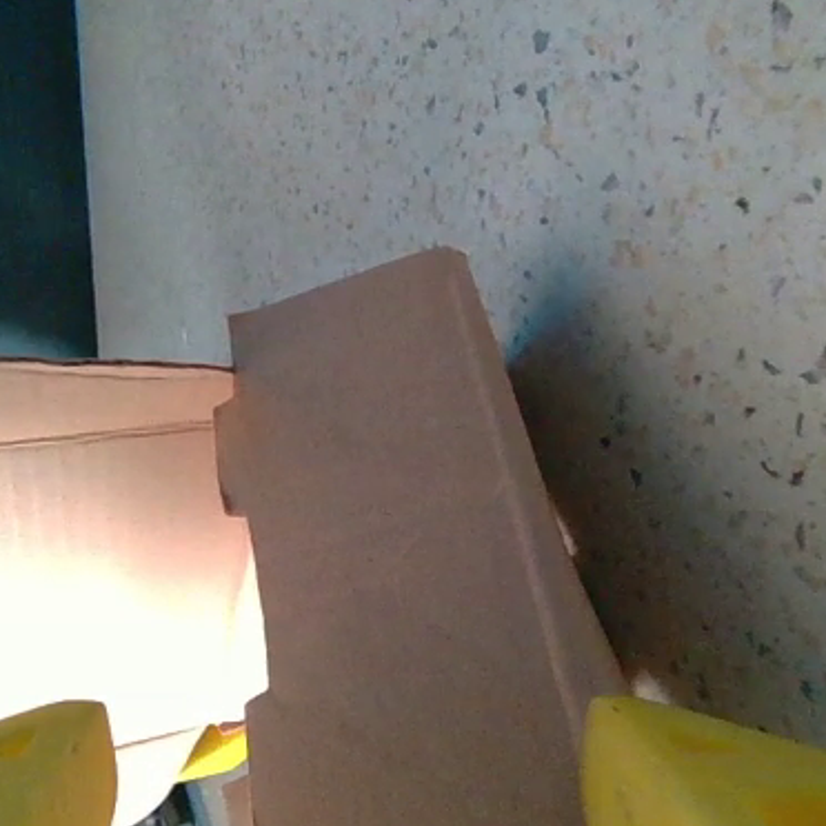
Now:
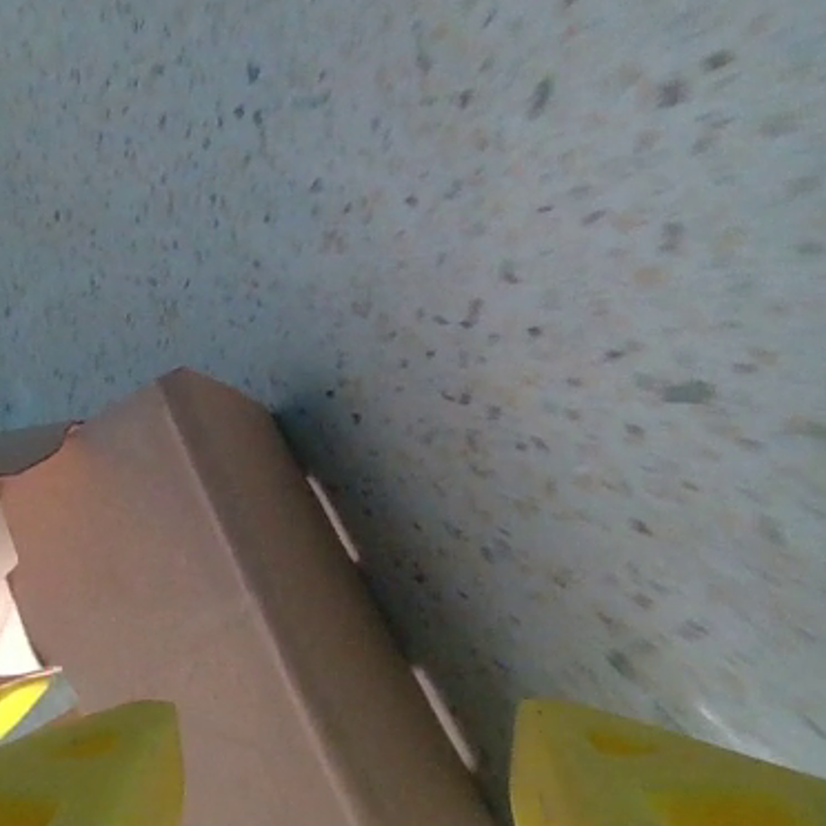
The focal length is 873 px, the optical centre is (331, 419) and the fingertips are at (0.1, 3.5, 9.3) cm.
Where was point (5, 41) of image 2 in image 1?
[278, 22]
